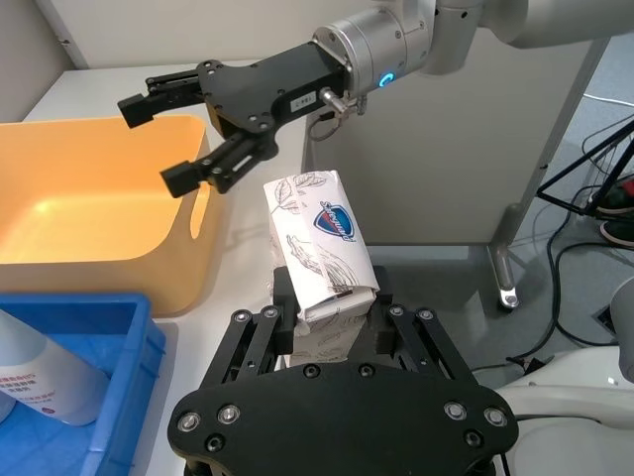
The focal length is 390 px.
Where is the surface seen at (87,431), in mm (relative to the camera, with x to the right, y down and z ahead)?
(-205, 173, 345)

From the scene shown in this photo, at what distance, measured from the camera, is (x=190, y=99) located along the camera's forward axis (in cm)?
27.6

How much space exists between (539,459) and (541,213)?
120.8 centimetres

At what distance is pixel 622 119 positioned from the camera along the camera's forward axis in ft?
5.872

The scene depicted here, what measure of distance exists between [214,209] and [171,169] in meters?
0.237

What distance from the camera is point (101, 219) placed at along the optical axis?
0.483 metres

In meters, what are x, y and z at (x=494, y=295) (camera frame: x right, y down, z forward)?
(0.597, 0.188, 1.296)

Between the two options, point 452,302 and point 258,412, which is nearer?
point 258,412

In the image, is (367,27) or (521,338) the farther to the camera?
(521,338)

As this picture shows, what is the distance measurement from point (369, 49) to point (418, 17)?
46 mm

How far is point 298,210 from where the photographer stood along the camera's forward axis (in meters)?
0.170

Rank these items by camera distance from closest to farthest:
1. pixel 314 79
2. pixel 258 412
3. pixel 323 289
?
pixel 258 412 < pixel 323 289 < pixel 314 79

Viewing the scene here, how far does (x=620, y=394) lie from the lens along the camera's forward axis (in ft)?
1.919

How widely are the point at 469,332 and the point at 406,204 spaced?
1.470 feet

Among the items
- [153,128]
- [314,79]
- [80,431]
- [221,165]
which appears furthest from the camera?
[153,128]

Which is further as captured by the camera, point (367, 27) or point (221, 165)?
point (367, 27)

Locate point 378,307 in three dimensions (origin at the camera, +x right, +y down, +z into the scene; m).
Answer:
(0.026, 0.029, 0.161)

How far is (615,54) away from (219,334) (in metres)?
2.739

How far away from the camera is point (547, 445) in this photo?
55.8 cm

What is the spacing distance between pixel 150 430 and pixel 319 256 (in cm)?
28.6

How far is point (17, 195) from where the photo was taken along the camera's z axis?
18.54 inches

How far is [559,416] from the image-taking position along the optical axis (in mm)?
597

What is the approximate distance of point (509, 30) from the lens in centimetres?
29.9
